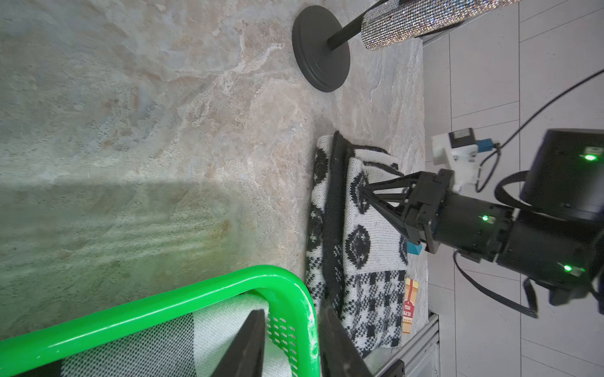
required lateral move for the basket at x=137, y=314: left
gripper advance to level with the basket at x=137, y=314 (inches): 0.6
